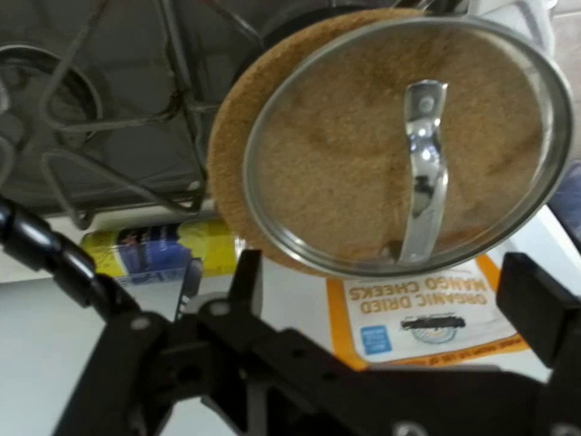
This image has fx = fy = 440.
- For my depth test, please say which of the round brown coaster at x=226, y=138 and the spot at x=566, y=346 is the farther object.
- That would be the round brown coaster at x=226, y=138.
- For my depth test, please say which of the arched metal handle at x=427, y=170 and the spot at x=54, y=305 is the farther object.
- That would be the spot at x=54, y=305.
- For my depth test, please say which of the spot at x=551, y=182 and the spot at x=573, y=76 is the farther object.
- That would be the spot at x=573, y=76.
